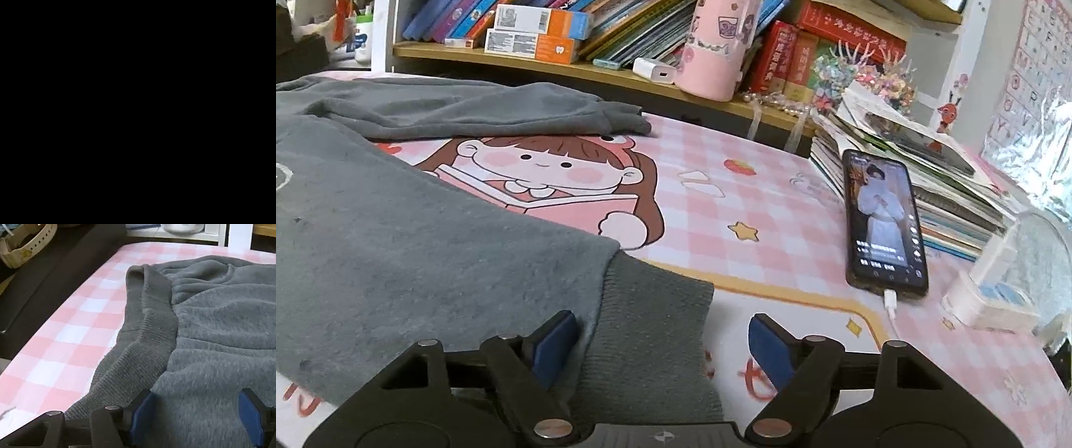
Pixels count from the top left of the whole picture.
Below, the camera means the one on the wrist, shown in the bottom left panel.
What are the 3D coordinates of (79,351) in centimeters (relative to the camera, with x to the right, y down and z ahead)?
(-5.0, 1.3, 22.6)

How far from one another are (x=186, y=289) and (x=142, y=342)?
0.098m

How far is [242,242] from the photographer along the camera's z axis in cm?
41.8

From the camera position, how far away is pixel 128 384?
15.6 cm

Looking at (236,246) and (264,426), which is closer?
(264,426)

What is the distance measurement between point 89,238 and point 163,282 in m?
0.170

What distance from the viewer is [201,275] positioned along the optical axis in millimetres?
288

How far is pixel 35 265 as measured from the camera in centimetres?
31.8

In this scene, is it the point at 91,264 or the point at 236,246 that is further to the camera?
the point at 236,246

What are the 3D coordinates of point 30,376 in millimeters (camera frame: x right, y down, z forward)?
(-87, 32, 203)

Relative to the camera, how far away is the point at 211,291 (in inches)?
9.84

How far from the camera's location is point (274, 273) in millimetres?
298

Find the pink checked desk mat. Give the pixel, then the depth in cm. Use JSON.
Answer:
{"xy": [59, 334], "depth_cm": 24.8}

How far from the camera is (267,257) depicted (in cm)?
39.1

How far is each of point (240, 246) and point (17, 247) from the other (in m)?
0.359

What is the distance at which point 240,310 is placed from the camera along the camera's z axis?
21.5 cm

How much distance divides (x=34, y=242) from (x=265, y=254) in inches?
13.99

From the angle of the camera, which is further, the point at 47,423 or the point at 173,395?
the point at 173,395
